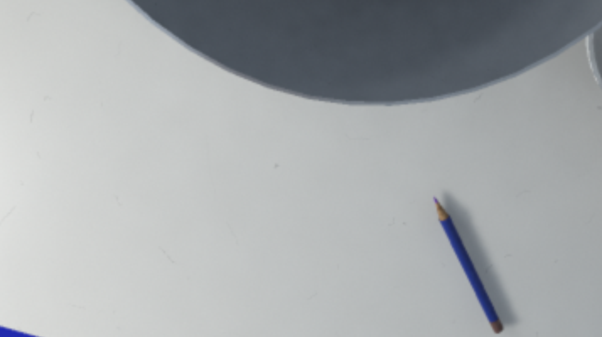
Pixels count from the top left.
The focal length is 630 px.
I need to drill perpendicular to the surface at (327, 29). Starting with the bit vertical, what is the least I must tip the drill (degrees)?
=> 87°
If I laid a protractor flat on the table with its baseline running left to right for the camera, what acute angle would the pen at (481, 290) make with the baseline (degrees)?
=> 61°
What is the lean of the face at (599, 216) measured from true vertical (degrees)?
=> 90°
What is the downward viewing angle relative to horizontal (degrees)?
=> 63°
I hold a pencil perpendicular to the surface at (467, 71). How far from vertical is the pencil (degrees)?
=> 90°
